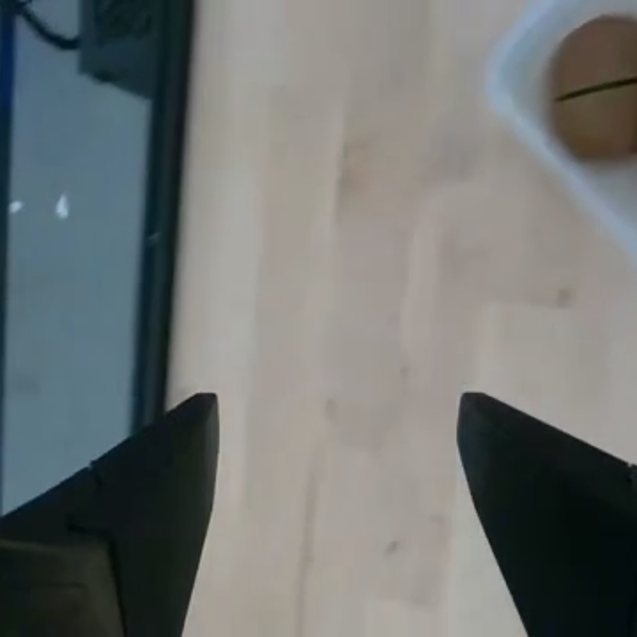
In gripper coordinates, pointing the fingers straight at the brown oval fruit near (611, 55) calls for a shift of 13 cm to the right and 8 cm up.
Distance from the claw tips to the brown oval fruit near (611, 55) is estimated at 24 cm.
